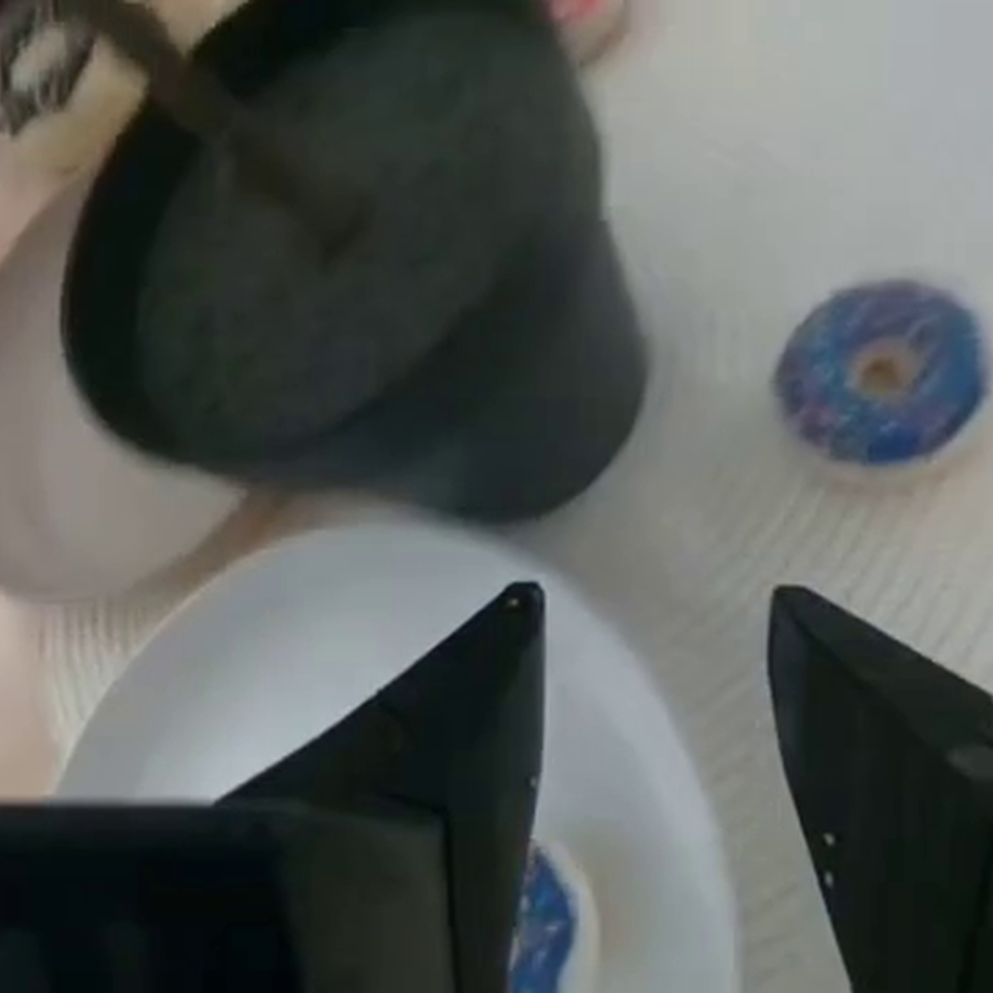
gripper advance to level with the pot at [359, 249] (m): 0.093
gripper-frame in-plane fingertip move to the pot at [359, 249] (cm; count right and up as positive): (-5.5, 3.9)
